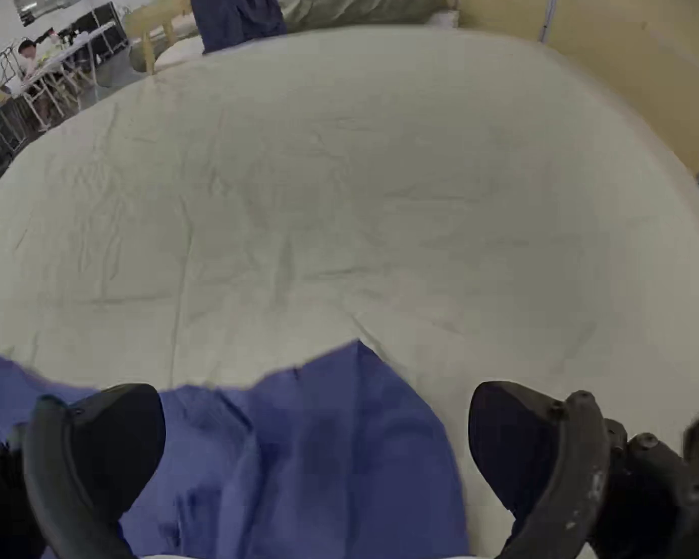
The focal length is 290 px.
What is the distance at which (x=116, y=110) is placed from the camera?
17.76 inches

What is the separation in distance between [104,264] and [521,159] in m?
0.509

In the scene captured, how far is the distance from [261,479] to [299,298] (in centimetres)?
13.7

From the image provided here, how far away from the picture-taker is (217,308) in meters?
0.222

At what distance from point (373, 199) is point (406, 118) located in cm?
15.5

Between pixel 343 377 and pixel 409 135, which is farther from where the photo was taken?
pixel 409 135

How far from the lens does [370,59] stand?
434mm

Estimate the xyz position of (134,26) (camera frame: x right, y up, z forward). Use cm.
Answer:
(-68.6, 81.3, 48.6)

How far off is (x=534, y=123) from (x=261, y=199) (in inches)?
15.67

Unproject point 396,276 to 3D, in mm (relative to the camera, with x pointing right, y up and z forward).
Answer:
(38, 2, 228)

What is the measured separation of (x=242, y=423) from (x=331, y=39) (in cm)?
74.5

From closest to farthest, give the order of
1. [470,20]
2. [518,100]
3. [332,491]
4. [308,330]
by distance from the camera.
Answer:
1. [332,491]
2. [308,330]
3. [518,100]
4. [470,20]

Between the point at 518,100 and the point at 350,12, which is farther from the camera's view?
the point at 350,12

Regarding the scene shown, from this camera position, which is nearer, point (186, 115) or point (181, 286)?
point (181, 286)

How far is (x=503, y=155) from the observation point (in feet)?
0.953

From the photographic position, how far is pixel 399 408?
179 mm

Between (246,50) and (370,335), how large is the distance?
2.407ft

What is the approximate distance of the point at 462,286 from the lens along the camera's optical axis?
221 millimetres

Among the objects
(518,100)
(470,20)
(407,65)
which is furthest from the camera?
(470,20)

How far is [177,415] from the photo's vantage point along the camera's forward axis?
175 millimetres

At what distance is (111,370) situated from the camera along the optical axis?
19.6 cm

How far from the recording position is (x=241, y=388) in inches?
7.60

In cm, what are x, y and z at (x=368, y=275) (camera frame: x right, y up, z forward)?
(1.5, 0.3, 23.0)
